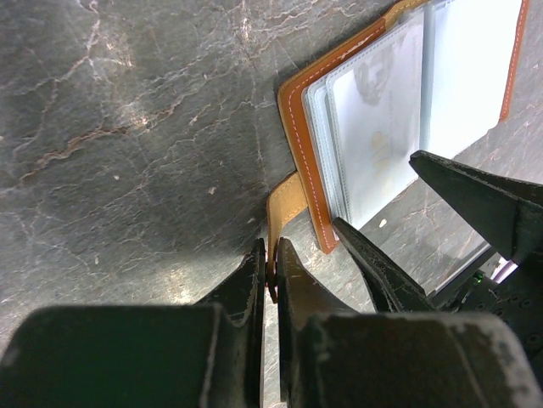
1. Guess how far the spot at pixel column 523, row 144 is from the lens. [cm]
around 34.2 centimetres
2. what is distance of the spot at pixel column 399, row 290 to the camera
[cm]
around 13.2 centimetres
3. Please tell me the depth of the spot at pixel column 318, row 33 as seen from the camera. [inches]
around 4.8 inches
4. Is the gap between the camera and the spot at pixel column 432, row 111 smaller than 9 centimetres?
no
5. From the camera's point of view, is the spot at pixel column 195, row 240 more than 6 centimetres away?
yes
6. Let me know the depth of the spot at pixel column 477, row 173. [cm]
around 14.5 centimetres
